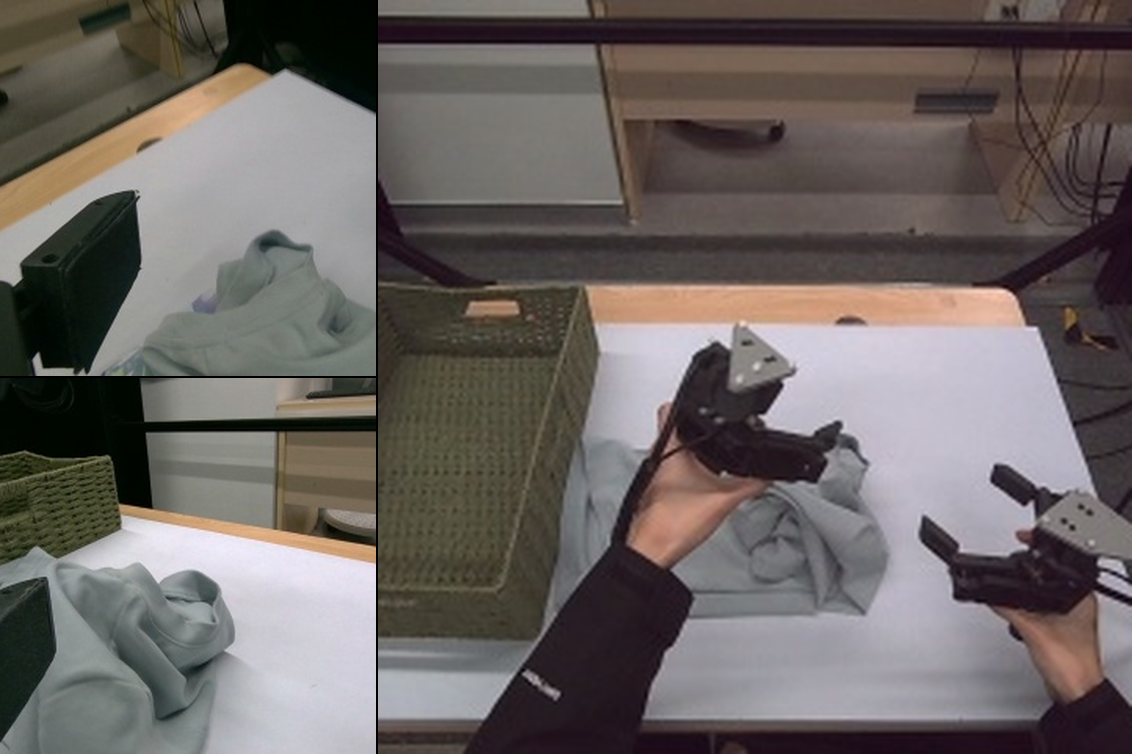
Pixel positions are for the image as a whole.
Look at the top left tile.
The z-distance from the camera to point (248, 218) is 35.6 centimetres.
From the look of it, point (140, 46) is 183.0 centimetres from the camera.
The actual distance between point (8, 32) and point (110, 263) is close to 138.1 centimetres.
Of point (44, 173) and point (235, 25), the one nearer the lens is point (44, 173).
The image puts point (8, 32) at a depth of 122.2 centimetres.
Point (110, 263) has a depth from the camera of 8.2 centimetres.
